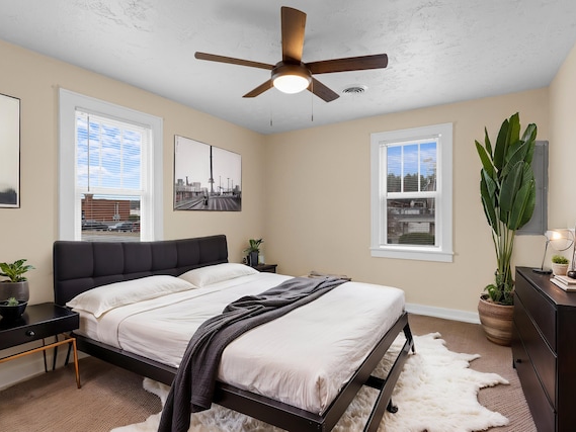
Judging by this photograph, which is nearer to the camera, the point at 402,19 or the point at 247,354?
the point at 247,354

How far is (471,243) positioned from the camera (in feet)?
13.0

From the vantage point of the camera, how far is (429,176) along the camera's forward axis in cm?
430

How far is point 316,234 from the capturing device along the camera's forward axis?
5.09 metres

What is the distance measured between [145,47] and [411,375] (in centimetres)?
351

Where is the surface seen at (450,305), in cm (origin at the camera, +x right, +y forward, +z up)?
(210, 409, -115)

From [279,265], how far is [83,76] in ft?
12.2

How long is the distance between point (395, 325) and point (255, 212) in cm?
323

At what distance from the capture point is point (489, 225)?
12.2ft

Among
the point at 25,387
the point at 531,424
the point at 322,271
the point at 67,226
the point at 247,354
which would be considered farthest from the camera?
the point at 322,271

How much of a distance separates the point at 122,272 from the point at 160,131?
65.9 inches

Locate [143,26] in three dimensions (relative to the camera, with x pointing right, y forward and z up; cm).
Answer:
(-109, 241, 142)

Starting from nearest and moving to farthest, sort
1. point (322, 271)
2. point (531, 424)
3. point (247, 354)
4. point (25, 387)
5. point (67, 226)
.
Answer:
point (247, 354)
point (531, 424)
point (25, 387)
point (67, 226)
point (322, 271)

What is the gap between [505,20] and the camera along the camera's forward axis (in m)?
2.32

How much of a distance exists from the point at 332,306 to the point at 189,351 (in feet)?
3.76

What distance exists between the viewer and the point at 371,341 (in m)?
2.07

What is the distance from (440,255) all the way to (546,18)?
267 cm

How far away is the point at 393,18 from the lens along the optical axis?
230 centimetres

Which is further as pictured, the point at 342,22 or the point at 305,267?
the point at 305,267

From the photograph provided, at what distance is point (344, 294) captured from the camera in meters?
2.88

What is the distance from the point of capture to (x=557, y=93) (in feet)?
10.5

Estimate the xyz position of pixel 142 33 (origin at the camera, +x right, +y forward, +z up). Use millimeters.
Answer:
(-1134, 2500, 1419)

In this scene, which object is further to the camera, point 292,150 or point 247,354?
point 292,150
